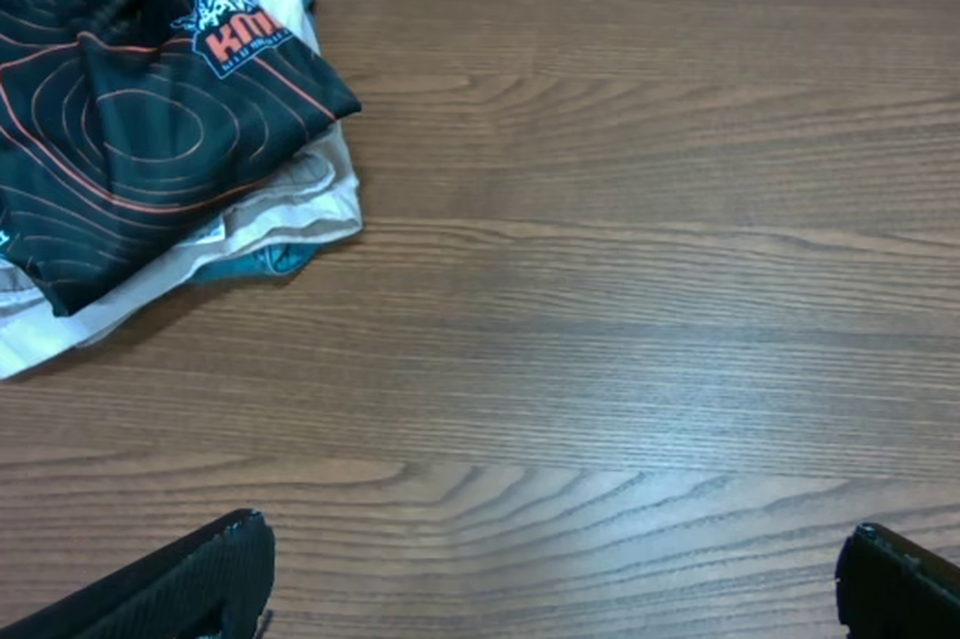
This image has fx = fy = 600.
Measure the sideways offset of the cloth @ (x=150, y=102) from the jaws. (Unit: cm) 20.4 centimetres to the left
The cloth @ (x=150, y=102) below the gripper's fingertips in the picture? no
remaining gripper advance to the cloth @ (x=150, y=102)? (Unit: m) about 0.243 metres
